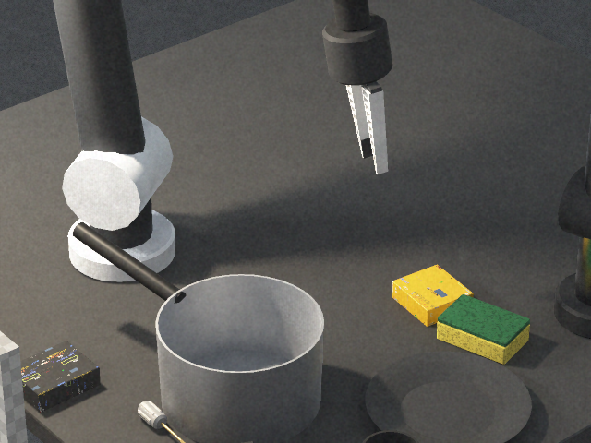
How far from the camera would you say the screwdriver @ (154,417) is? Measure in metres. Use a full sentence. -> The depth of the screwdriver @ (154,417) is 2.47 metres.
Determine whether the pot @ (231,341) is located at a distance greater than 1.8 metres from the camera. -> yes
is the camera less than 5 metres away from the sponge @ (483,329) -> yes
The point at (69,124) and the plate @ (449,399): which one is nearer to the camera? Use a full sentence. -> Looking at the point at (69,124) and the plate @ (449,399), what sits nearer the lens is the plate @ (449,399).
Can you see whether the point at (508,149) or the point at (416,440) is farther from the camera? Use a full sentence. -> For the point at (508,149) versus the point at (416,440), the deeper object is the point at (508,149).
